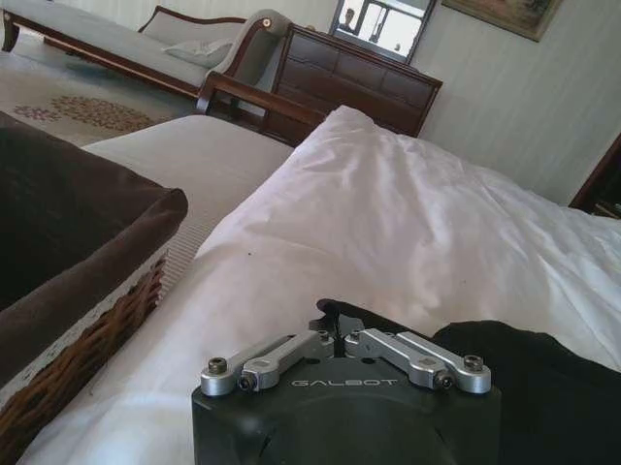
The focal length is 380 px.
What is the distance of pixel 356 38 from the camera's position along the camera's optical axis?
2.993m

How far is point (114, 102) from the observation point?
2555mm

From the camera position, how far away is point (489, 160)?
3270mm

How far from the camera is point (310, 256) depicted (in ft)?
1.139

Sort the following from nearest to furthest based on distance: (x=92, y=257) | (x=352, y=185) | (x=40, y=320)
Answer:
(x=40, y=320) → (x=92, y=257) → (x=352, y=185)

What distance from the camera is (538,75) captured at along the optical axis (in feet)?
9.730

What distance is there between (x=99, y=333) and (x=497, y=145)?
11.552 ft

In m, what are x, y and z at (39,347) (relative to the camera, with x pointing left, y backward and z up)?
(0.132, -0.183, -0.053)

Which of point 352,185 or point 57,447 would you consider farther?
point 352,185

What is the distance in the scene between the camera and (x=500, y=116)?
3.123m

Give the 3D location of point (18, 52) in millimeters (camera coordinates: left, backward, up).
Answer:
(2160, -2796, 1364)

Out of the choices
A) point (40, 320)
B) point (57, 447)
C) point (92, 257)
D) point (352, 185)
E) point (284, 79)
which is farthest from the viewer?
point (284, 79)

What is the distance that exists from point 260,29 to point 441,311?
253.8cm

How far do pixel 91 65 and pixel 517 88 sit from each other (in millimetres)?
3488

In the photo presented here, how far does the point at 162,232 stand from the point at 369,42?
10.393 ft

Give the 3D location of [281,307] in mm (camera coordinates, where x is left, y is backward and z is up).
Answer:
(20, -255, -47)

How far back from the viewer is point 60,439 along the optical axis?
169mm

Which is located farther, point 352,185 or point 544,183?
point 544,183

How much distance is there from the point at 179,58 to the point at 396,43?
164.1 centimetres

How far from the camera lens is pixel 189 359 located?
192mm

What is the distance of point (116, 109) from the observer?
2441 mm

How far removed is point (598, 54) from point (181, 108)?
10.454 feet

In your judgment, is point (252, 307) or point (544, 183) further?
point (544, 183)
